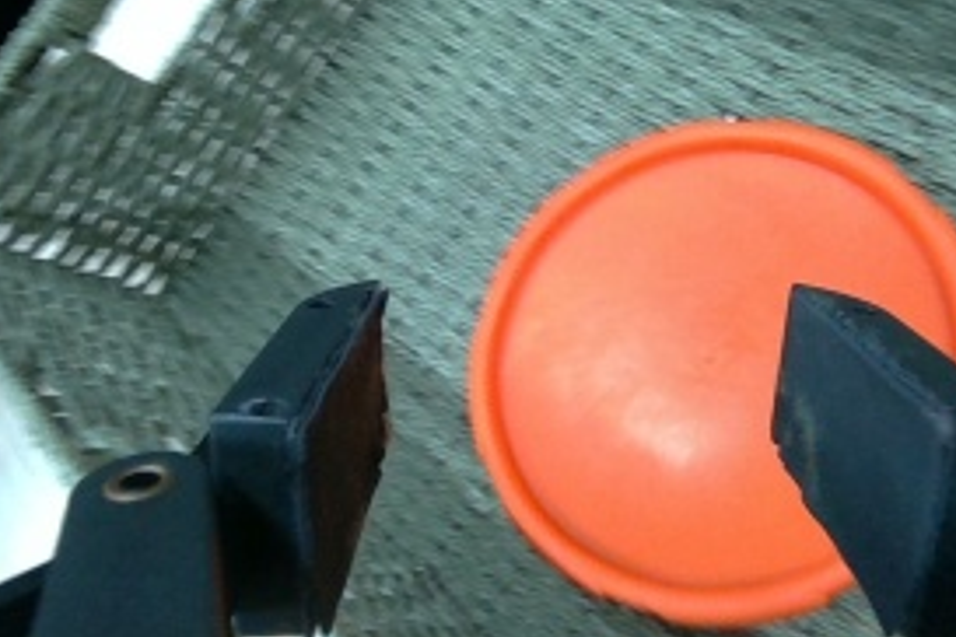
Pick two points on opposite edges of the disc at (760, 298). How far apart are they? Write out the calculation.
Real size: about 14.6 cm
Endpoints: (572, 575), (863, 147)
Size in pixels = sqrt((863 - 572)^2 + (575 - 147)^2) = 518 px
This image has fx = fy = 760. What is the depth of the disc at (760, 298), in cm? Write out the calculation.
Distance = focal length * real size / size in pixels = 760 * 14.6 / 518 = 21.4 cm
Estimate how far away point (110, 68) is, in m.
0.29
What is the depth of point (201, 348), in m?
0.33
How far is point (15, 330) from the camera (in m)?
0.23
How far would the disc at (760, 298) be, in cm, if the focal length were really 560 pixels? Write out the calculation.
Distance = focal length * real size / size in pixels = 560 * 14.6 / 518 = 15.8 cm
